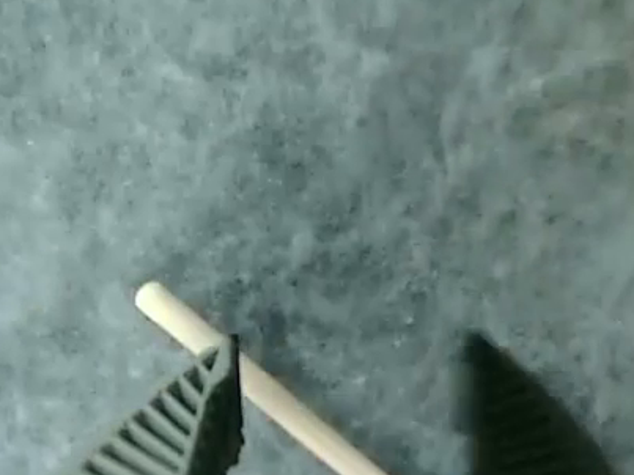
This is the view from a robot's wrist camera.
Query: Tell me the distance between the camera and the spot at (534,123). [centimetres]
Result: 12.7 cm.
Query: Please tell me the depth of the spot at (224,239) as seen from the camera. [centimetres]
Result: 12.9 cm.
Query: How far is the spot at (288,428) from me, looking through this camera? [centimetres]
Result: 13.3 cm.
